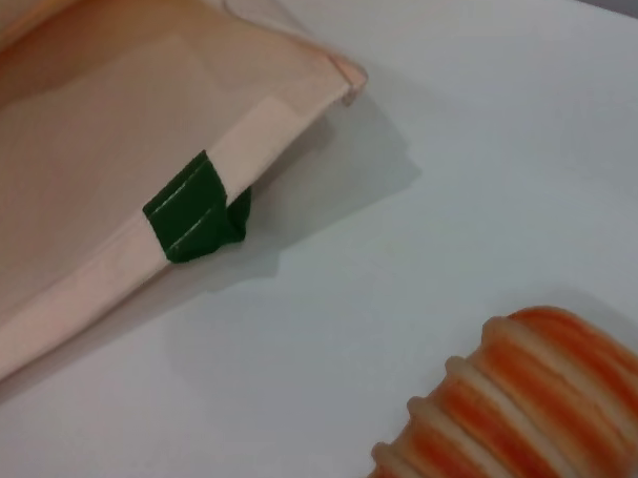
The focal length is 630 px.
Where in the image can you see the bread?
(535, 406)

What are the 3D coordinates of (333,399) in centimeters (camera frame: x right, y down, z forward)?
(0.5, 5.7, 22.8)

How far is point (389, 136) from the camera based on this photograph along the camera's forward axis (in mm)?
279

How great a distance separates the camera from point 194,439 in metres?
0.234

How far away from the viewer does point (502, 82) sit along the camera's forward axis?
278mm

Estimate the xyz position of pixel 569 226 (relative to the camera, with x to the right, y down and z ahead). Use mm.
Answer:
(93, -5, 237)

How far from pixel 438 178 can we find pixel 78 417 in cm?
17.1

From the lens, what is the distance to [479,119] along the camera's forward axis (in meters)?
0.271

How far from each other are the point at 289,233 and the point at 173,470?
0.101 metres

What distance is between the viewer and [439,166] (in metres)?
0.265

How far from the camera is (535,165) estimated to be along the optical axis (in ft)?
0.831

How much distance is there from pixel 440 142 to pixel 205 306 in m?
0.120

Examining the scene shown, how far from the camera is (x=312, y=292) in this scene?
25.1cm

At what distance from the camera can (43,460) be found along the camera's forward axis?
0.244 metres

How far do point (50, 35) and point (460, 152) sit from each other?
21.6 cm
